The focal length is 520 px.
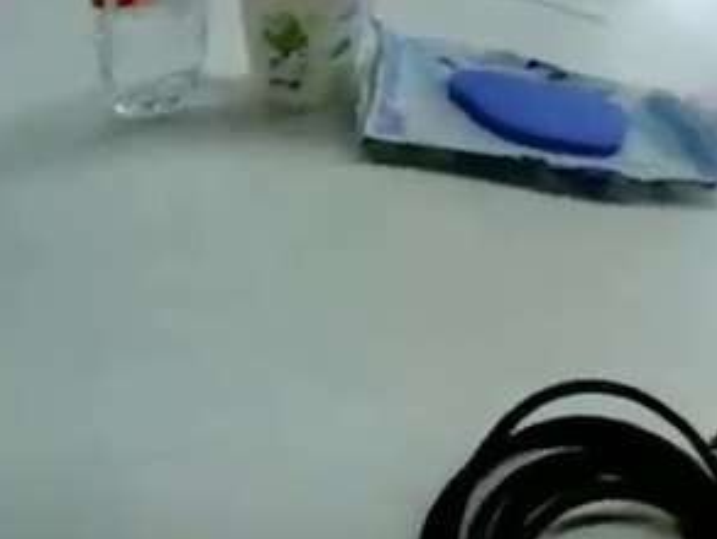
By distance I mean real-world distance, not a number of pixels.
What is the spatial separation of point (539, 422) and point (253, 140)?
18.0 cm

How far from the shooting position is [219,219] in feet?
0.681

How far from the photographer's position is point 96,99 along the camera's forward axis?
0.880ft

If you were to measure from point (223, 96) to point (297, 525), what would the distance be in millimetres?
220

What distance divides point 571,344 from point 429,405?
0.062 metres

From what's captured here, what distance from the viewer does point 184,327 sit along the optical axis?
0.570ft

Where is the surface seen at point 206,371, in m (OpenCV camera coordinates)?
(-0.051, 0.031, 0.163)

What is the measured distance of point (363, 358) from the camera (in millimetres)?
170

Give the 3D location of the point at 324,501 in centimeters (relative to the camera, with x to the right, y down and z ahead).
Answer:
(-1.2, 6.4, 13.8)

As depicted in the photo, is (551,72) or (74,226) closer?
(74,226)

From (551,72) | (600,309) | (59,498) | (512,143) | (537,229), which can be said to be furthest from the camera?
(551,72)

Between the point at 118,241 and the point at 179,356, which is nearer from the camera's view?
the point at 179,356

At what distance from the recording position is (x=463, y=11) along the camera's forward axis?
1.268 ft

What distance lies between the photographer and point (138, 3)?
20.0 centimetres

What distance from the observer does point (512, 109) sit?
0.859 ft

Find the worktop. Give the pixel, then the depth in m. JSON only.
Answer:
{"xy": [152, 373], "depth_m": 0.162}

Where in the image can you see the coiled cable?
(581, 520)

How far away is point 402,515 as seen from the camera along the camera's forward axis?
136 mm

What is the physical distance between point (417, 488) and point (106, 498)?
97mm
